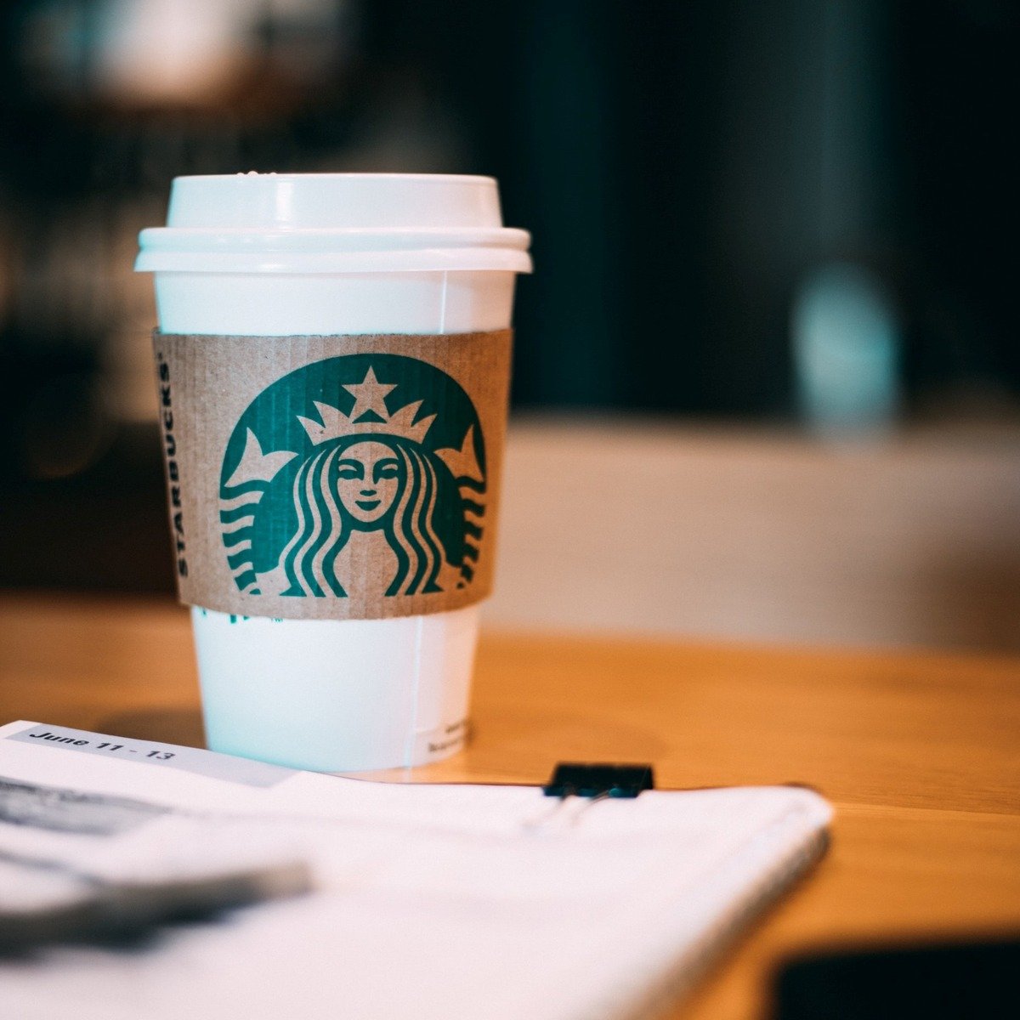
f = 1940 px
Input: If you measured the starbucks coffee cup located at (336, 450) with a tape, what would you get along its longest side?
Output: 5 inches.
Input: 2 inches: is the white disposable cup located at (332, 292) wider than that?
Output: Yes.
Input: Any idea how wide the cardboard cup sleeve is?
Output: 3 inches.
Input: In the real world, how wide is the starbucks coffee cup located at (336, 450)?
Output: 3 inches.
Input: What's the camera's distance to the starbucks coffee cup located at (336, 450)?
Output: 18 inches.
